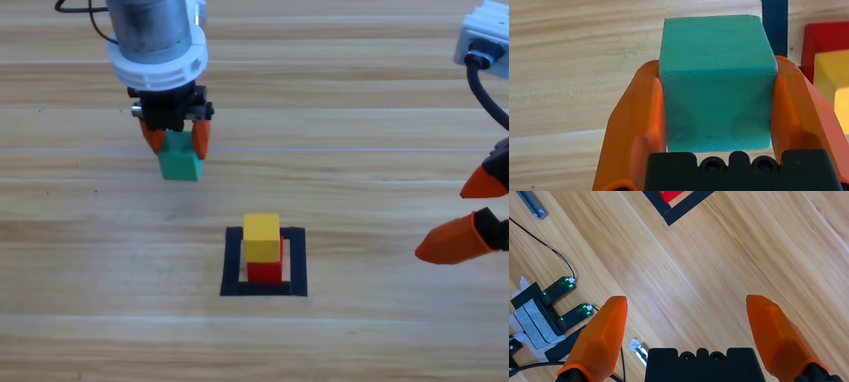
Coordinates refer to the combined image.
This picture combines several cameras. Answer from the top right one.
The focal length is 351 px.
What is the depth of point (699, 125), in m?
0.132
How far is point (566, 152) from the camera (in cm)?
33.8
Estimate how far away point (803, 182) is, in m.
0.073
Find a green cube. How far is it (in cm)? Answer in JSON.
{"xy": [716, 81], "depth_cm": 12.2}
